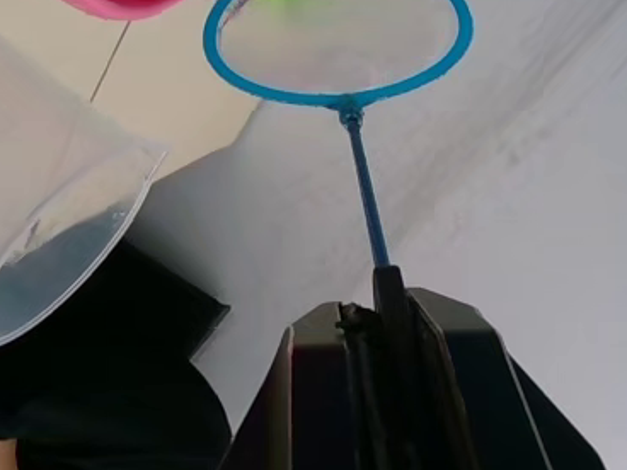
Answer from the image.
Query: Of the surface at (358,368) and the surface at (489,184), which has the smaller depth?
Result: surface at (358,368)
Query: distance camera the surface at (217,43)
(Unit: cm) No need to be exact.
Result: 20
Query: Please tell me the depth of the surface at (493,70) as seen from the camera. (Unit: cm) No need to be exact.
Result: 79
